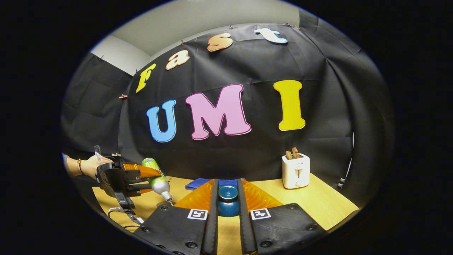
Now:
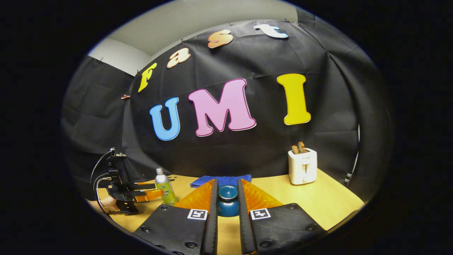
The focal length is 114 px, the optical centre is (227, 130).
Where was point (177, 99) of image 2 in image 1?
[174, 101]
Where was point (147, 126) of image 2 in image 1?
[144, 128]
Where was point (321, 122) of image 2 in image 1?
[316, 129]
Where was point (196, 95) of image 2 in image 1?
[193, 98]
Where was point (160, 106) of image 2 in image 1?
[157, 108]
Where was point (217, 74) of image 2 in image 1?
[215, 79]
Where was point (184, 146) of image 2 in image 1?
[180, 148]
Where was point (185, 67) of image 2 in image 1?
[184, 69]
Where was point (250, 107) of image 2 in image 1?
[246, 113]
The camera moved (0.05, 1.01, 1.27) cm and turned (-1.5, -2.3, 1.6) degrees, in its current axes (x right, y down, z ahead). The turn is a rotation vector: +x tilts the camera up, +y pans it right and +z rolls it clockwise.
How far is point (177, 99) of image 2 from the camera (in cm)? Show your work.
Match in image 1: (174, 101)
Lens distortion: too large to triangulate
Depth by eye ≈ 76.8 cm
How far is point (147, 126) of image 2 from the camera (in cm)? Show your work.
Match in image 1: (144, 128)
Lens distortion: too large to triangulate
Depth by eye ≈ 88.6 cm
